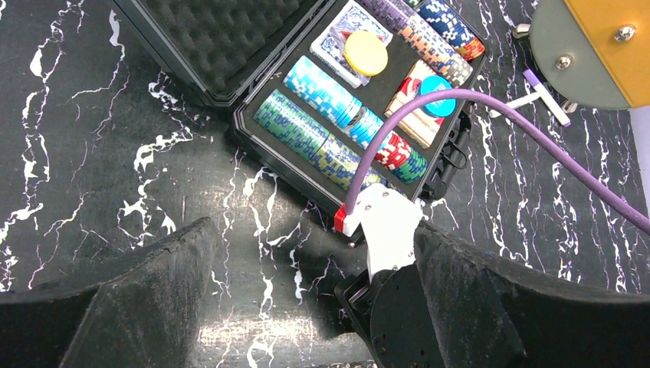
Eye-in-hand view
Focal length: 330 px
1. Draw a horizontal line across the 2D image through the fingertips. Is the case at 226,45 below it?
No.
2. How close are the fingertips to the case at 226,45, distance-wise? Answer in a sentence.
That's about 24.1 centimeters.
